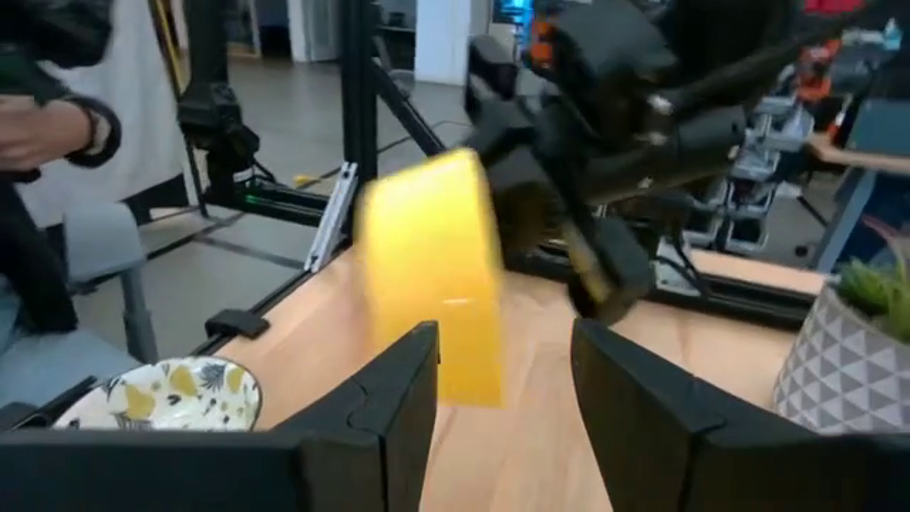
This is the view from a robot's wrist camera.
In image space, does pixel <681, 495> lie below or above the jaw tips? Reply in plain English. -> In the 2D image, pixel <681, 495> is below the jaw tips.
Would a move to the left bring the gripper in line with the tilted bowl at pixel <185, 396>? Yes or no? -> yes
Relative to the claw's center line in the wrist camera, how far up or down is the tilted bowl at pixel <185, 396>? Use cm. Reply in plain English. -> In the gripper's frame, the tilted bowl at pixel <185, 396> sits relative to its pointing line, up or down, at 15.6 centimeters down.
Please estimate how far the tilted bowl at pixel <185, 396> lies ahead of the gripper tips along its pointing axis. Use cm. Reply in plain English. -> Depth-wise, along the approach, the tilted bowl at pixel <185, 396> lies in front of the fingers by 18.2 centimeters.
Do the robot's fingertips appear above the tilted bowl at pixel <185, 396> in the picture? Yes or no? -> Yes.
